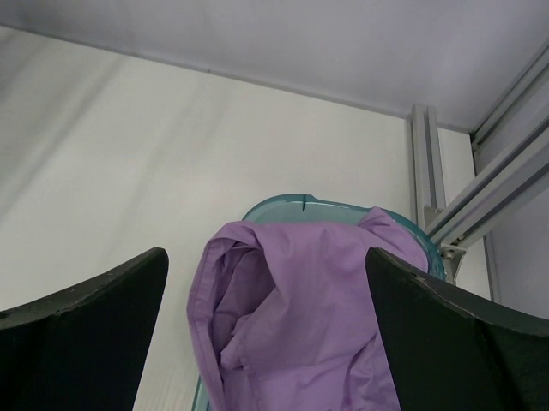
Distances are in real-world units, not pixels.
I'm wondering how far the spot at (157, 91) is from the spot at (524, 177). 58.7 centimeters
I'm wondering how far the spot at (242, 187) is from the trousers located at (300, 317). 28.5 centimeters
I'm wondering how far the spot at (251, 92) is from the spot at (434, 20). 33.1 centimeters
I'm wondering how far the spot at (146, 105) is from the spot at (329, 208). 39.6 centimeters
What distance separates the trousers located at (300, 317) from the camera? 28.7 centimeters
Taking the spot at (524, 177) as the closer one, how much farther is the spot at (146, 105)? 30.1 centimeters
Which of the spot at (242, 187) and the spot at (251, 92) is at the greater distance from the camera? the spot at (251, 92)
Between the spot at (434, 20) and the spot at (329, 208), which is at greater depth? the spot at (434, 20)
